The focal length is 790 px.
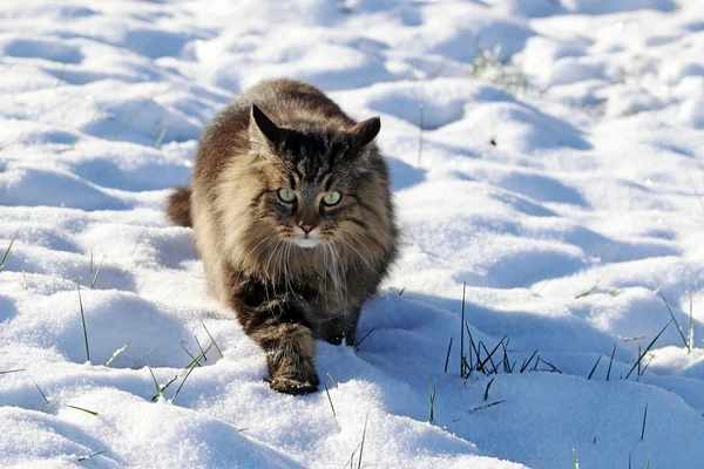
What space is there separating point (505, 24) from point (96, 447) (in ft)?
18.6

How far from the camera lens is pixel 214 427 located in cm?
203

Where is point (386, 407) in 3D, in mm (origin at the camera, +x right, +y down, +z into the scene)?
(102, 512, 2328)

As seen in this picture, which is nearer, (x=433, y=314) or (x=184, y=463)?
(x=184, y=463)

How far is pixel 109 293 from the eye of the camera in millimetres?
2695

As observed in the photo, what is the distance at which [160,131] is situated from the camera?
479cm

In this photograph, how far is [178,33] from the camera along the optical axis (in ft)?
20.1

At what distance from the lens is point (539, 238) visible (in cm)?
413

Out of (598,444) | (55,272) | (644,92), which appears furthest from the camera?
(644,92)

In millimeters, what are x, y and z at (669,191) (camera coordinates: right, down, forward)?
(1915, -258, 4750)

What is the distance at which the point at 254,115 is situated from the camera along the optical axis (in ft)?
8.84

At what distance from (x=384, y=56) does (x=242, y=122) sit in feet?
10.4

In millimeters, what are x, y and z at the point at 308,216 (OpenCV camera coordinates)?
(-152, -63, 2721)

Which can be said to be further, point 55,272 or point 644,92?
point 644,92

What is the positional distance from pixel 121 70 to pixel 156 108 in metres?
0.62

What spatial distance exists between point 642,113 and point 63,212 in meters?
4.11

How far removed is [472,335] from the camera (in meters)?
3.10

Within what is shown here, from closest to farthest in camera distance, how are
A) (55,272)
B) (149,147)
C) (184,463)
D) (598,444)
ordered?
(184,463), (598,444), (55,272), (149,147)

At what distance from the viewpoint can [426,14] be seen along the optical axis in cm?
686

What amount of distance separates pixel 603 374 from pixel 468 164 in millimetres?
2112

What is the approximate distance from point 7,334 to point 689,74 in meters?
5.40

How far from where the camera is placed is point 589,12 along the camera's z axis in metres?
7.19
